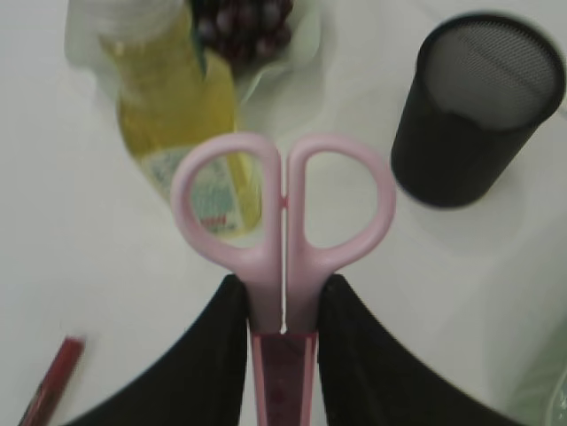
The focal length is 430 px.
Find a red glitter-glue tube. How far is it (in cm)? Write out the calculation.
Location: (44, 403)
Opposite edges: (43, 378), (63, 389)
Apparent size = √((63 − 43)² + (389 − 378)²) = 23 px
Real size ≈ 1.6 cm
Distance from the camera = focal length × real size / apparent size = 430 × 1.6 / 23 = 29.9 cm
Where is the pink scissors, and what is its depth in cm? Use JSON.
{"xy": [282, 355], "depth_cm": 11.8}
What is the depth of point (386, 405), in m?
0.064
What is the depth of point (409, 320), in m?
0.303
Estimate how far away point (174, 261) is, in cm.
33.9
